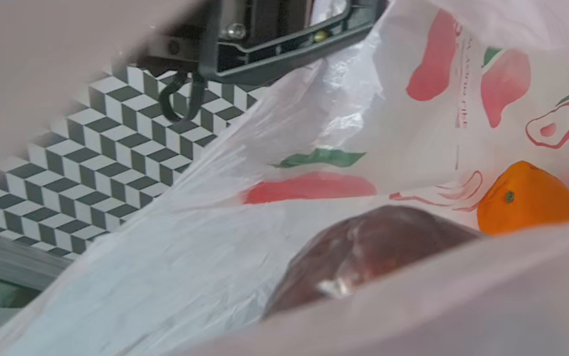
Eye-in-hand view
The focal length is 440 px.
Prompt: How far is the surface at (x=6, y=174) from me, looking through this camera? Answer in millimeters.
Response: About 678 mm

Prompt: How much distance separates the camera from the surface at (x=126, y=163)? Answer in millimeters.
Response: About 691 mm

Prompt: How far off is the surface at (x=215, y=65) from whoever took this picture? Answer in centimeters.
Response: About 18.1 cm

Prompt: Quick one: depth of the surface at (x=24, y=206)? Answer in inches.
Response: About 27.8 in

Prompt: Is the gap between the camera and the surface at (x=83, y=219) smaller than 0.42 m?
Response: No

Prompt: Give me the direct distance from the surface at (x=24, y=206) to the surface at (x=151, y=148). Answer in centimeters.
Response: About 17.4 cm

